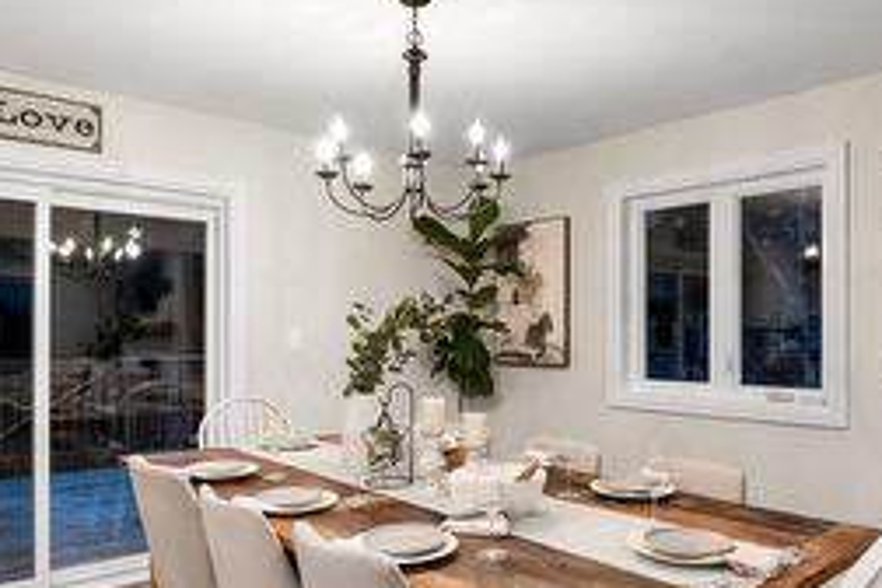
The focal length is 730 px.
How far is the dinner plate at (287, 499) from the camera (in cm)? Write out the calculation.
Endpoints: (247, 499), (339, 499)
Real span ≈ 28.6 cm
Span in pixels = 339 − 247 = 92 px
Distance from the camera = focal length × real span / span in pixels = 730 × 28.6 / 92 = 226.9 cm
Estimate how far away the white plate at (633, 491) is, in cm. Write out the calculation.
Endpoints: (588, 487), (676, 494)
Real span ≈ 28.4 cm
Span in pixels = √((676 − 588)² + (494 − 487)²) = 88 px
Distance from the camera = focal length × real span / span in pixels = 730 × 28.4 / 88 = 235.6 cm
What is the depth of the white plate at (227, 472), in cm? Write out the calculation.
Endpoints: (187, 473), (258, 468)
Real span ≈ 25.9 cm
Span in pixels = √((258 − 187)² + (473 − 468)²) = 71 px
Distance from the camera = focal length × real span / span in pixels = 730 × 25.9 / 71 = 266.3 cm
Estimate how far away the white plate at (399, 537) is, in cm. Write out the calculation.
Endpoints: (363, 545), (449, 533)
Real span ≈ 21.8 cm
Span in pixels = √((449 − 363)² + (545 − 533)²) = 87 px
Distance from the camera = focal length × real span / span in pixels = 730 × 21.8 / 87 = 182.9 cm
